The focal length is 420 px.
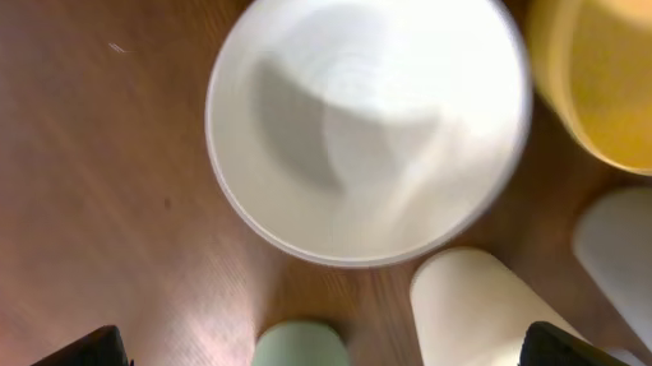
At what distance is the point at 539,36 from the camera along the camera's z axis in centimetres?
17.5

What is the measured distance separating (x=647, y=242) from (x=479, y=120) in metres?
0.107

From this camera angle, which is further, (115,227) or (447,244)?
(447,244)

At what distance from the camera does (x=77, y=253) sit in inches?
8.76

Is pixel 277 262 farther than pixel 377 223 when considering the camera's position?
Yes

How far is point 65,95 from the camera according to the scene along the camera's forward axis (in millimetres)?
188

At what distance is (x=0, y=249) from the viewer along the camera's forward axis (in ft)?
0.715

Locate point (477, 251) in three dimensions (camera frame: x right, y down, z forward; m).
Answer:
(0.088, 0.040, 0.238)

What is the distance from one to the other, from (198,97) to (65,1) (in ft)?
0.207

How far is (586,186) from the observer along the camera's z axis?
0.230m

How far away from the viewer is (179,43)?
0.183 meters

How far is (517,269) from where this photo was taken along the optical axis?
0.251 meters

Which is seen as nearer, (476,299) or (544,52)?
(544,52)

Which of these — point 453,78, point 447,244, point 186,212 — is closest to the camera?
point 453,78

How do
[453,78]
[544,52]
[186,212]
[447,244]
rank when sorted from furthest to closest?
1. [447,244]
2. [186,212]
3. [453,78]
4. [544,52]

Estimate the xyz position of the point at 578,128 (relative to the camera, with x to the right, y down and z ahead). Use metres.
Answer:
(0.101, -0.022, 0.165)

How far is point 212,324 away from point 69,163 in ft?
0.396

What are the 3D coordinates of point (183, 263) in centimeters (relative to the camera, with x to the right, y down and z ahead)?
(-8.0, 4.5, 23.0)

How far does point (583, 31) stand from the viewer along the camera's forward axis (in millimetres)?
190

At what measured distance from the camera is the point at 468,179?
180 mm

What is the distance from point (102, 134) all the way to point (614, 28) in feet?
0.800

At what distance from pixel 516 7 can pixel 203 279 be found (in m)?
0.212

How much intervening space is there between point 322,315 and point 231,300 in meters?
0.056
